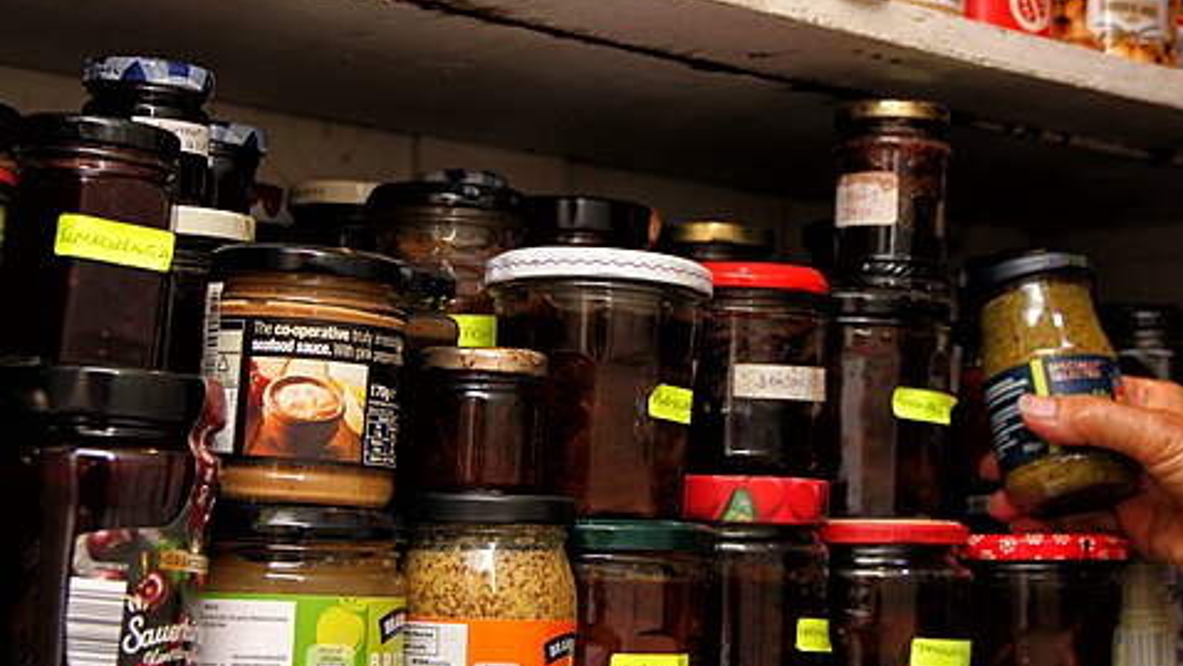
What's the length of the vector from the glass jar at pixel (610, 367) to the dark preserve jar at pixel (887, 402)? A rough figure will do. Approximately 7 inches.
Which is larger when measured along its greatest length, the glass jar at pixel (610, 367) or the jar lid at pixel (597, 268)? The glass jar.
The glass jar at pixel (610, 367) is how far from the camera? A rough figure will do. Approximately 46 inches.
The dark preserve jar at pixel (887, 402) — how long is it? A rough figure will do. Approximately 4 inches.
